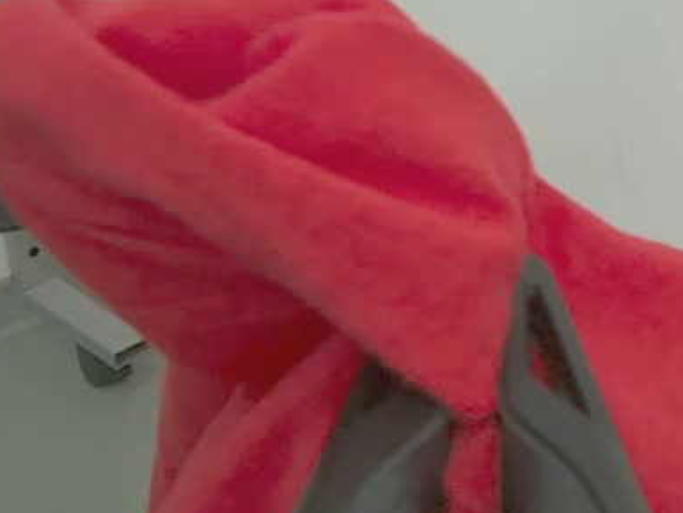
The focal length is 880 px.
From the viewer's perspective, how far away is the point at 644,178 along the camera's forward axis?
0.601 metres

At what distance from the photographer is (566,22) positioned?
606 mm

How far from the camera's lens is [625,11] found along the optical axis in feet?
1.859

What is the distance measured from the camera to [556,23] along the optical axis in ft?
2.017

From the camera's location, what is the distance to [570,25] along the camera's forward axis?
60.5cm
